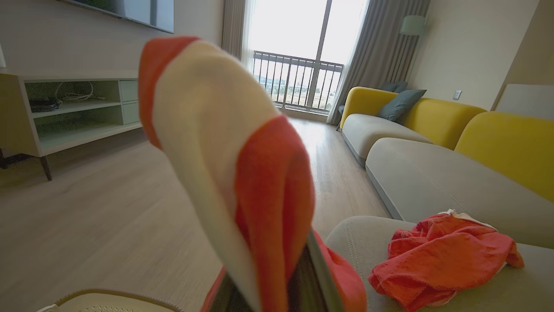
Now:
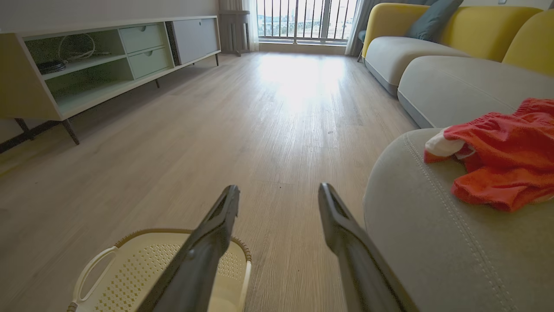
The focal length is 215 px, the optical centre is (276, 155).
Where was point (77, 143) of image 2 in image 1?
[49, 179]
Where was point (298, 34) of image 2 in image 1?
[287, 100]
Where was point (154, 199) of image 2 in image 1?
[110, 251]
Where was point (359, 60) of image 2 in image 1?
[338, 129]
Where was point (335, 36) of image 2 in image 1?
[319, 104]
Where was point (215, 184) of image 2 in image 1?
[176, 242]
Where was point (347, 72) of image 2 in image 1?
[325, 139]
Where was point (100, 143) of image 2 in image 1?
[72, 183]
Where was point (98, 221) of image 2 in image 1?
[47, 269]
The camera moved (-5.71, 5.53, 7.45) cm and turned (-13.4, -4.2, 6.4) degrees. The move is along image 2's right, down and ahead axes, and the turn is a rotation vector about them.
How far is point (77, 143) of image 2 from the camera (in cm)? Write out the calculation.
Same point in image 1: (49, 179)
Lens distortion: too large to triangulate
Depth by eye ≈ 109.3 cm
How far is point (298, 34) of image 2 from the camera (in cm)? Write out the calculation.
Same point in image 1: (287, 100)
Lens distortion: small
Without the rotation = (287, 100) rotated by (13.4, 4.2, -6.4) degrees = (295, 40)
Parallax in y = 40 - 34 = 6 px, too small to triangulate
Depth by eye ≈ 347.8 cm
